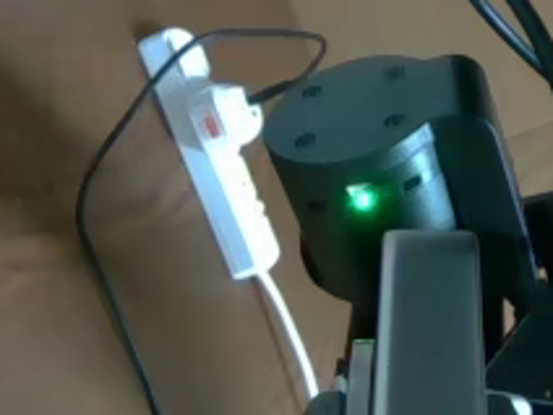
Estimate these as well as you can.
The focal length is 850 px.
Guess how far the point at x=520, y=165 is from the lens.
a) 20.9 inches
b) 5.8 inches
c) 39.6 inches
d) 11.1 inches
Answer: c
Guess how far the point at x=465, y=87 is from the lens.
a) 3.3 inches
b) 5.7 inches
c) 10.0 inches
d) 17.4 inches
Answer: c
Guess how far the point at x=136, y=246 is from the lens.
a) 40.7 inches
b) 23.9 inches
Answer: b
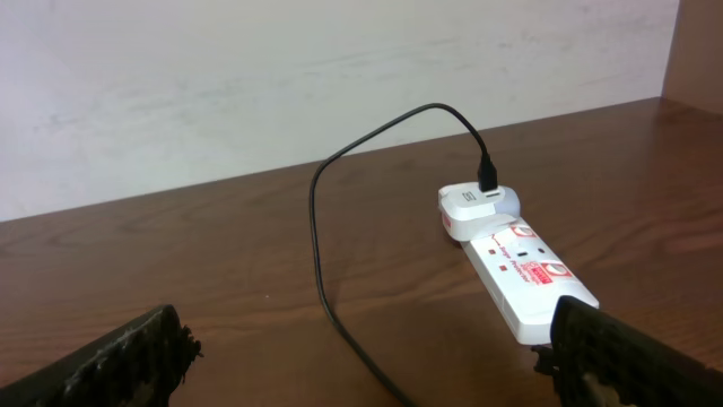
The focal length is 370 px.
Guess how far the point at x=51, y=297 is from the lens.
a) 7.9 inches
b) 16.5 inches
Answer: b
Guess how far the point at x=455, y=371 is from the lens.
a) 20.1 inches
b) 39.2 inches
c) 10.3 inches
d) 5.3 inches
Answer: c
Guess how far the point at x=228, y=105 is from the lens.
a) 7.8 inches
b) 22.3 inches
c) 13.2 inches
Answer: b
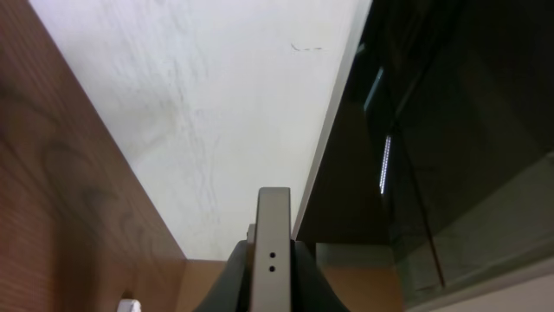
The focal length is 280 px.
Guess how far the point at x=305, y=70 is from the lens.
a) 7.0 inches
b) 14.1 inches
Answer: b
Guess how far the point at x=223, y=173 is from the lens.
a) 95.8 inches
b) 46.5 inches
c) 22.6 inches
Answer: c
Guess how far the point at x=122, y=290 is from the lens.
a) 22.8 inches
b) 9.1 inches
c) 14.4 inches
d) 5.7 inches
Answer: a
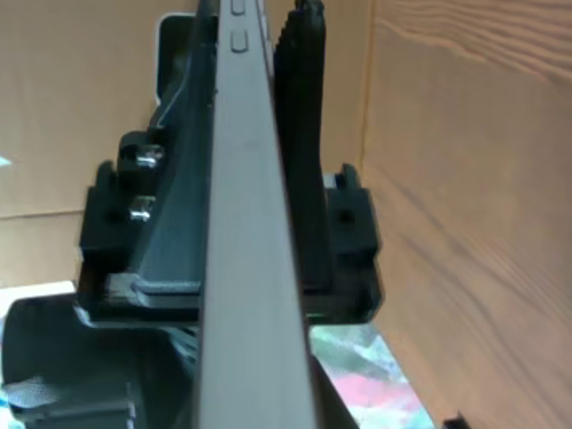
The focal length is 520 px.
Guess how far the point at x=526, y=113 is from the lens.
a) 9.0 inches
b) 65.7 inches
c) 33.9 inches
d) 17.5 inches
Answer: d
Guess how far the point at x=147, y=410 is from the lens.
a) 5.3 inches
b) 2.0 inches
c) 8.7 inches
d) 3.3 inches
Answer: c
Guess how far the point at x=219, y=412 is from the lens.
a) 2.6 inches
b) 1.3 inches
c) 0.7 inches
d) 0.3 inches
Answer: a
